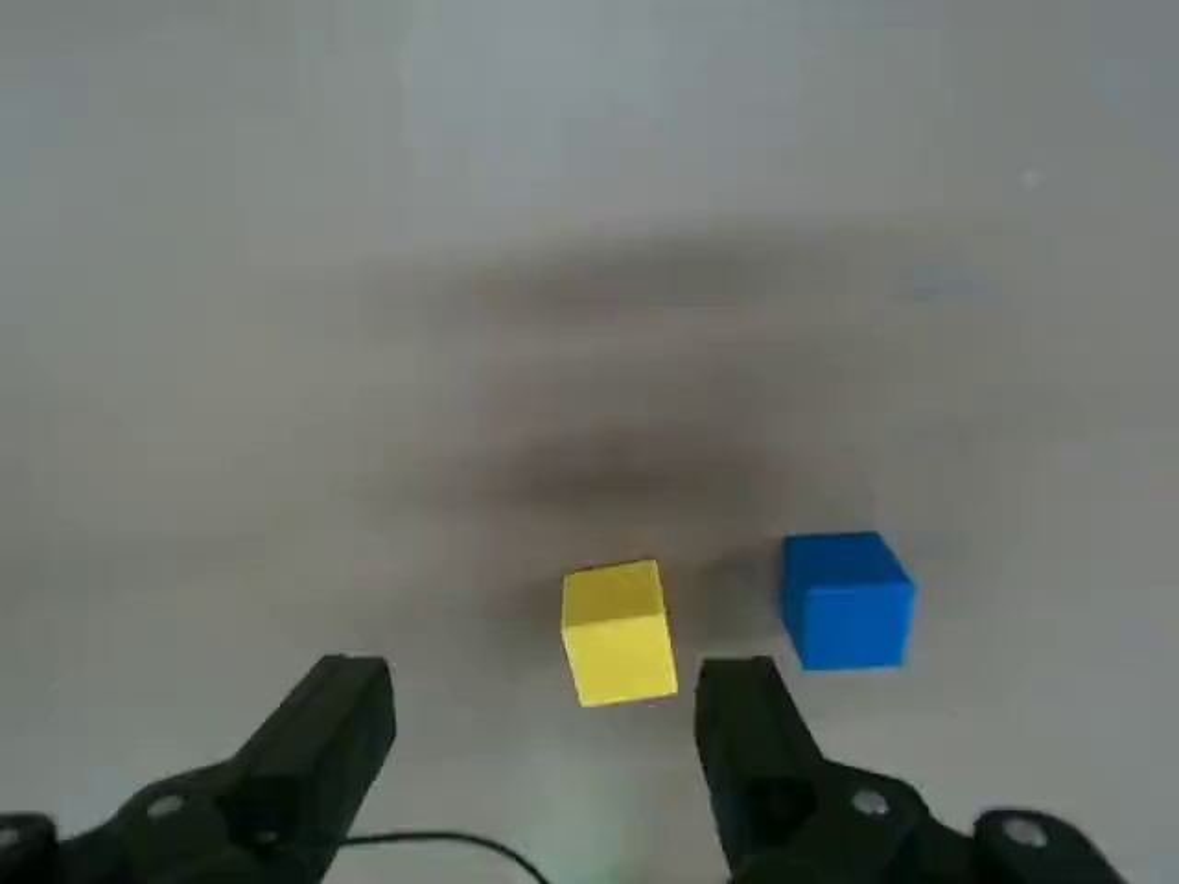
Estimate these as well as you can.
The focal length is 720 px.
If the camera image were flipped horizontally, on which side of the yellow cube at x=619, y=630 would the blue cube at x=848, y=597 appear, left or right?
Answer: left
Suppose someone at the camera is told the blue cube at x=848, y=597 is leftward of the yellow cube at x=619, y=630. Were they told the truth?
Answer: no
